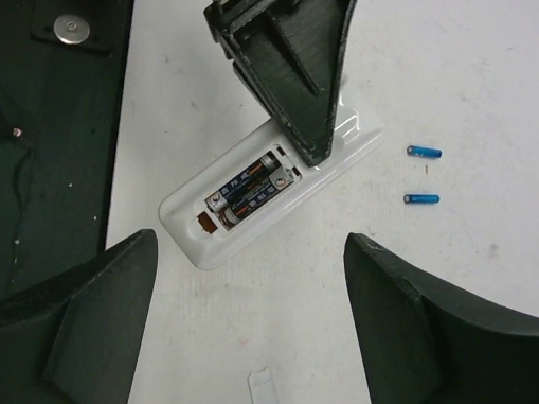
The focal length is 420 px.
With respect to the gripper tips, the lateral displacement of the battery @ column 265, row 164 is 0.7 centimeters right.
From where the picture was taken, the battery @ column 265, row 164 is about 22.4 centimeters away.
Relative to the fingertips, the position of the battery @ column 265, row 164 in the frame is higher.
